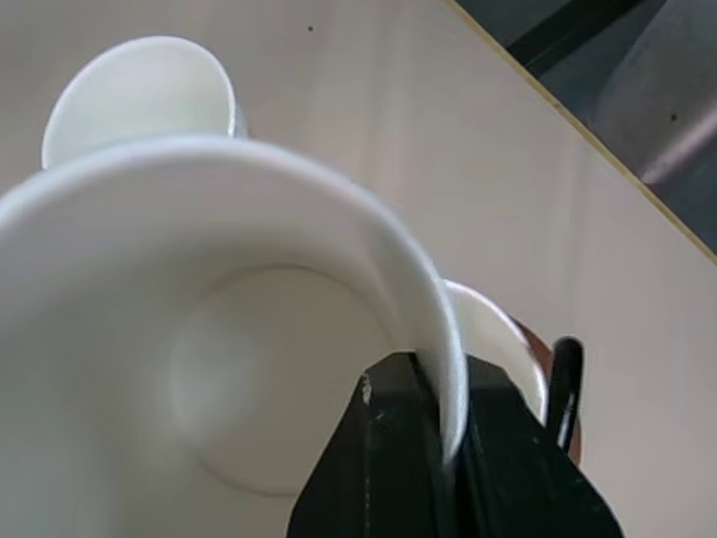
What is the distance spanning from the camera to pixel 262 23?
330 mm

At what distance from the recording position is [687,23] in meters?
0.386

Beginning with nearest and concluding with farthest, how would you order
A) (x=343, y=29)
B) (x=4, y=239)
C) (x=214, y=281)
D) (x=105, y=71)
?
(x=4, y=239) → (x=214, y=281) → (x=105, y=71) → (x=343, y=29)

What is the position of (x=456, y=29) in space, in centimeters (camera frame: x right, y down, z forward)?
(4.3, -10.4, 30.4)

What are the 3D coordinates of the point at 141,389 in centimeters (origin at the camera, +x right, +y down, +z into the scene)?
(-4.4, 2.4, 13.4)

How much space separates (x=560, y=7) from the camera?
3.089ft

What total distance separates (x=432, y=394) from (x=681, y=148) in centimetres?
41.4

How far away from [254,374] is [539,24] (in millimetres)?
919

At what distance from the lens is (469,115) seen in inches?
11.52

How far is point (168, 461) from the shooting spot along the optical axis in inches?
5.39

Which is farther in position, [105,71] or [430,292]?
[105,71]

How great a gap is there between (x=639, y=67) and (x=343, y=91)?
221 millimetres

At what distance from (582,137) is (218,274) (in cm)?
19.8

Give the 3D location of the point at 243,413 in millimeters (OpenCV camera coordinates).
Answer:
(-25, 31, 144)

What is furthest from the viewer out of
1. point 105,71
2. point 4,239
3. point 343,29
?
point 343,29

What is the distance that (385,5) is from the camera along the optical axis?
1.036 ft

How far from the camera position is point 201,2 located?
0.342 metres

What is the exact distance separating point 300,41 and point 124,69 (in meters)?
0.103

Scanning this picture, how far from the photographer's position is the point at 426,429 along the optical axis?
70mm

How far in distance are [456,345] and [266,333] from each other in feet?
0.239

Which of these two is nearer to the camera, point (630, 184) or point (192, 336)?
point (192, 336)

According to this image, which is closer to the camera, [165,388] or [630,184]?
[165,388]

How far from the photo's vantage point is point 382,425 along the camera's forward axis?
0.069 meters
